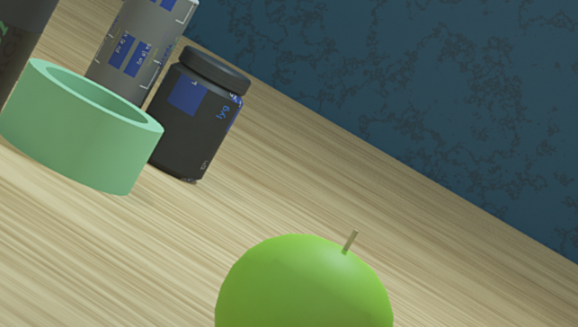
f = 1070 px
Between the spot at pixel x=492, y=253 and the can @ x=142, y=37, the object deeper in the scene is the spot at pixel x=492, y=253.
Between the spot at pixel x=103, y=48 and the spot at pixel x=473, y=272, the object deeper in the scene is the spot at pixel x=473, y=272.
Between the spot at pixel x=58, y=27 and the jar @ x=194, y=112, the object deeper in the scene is the spot at pixel x=58, y=27.
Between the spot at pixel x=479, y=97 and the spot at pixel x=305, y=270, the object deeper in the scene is the spot at pixel x=479, y=97.
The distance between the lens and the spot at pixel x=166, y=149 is 84.4 centimeters.
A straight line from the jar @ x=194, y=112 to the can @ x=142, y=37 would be 7.2 centimeters long.
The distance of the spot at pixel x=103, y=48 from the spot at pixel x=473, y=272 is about 65.1 centimeters.
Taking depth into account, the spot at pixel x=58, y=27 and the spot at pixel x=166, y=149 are 63.7 centimeters apart.
